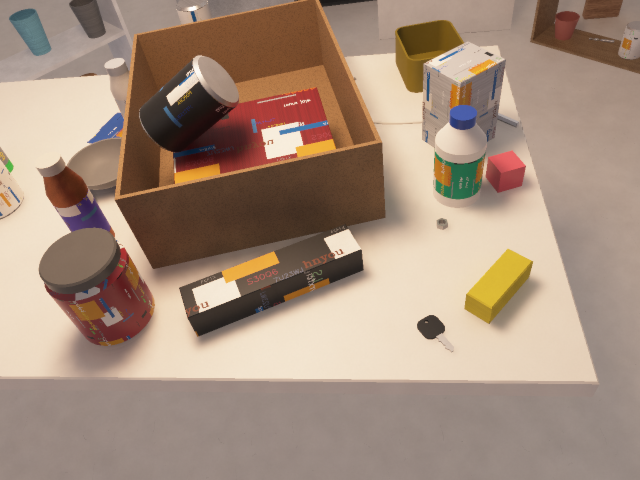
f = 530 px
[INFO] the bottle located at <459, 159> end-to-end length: 5.0 in
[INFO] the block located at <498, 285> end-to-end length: 3.3 in
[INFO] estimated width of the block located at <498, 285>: 1.4 in
